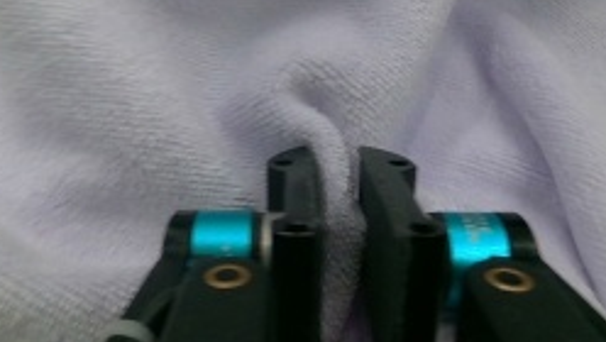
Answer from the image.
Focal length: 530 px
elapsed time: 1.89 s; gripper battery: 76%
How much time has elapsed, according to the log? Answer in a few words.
1.89 seconds

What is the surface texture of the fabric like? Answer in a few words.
Soft, with fine ribbed rows

What's the z-distance of the towel at (135, 23) from the camera? (Unit: metres)
0.125

Estimate the camera's range to the surface at (294, 196). (Unit: metres)
0.088

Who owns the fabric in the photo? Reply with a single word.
Unknown

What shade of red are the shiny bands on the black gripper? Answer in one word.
Turquoise

